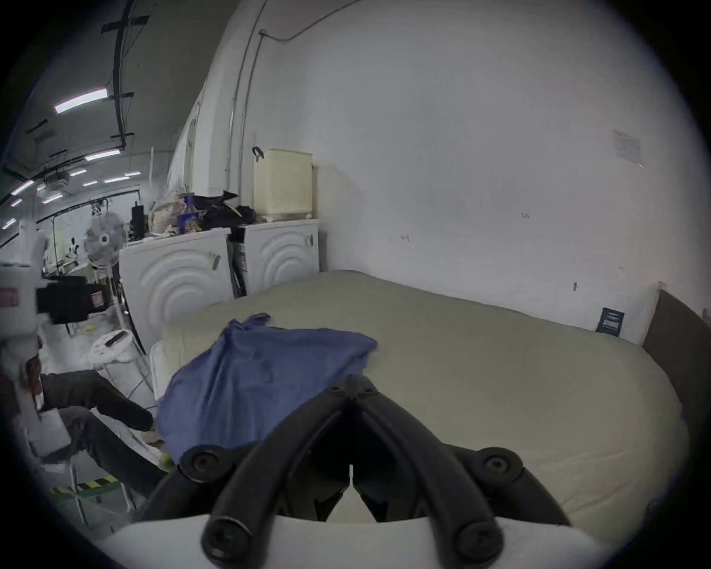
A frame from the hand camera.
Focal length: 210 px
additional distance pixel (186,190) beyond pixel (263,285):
0.77 m
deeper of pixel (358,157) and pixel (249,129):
pixel (249,129)
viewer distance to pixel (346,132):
1.22 m
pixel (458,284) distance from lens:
1.04 m
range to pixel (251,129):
1.50 m
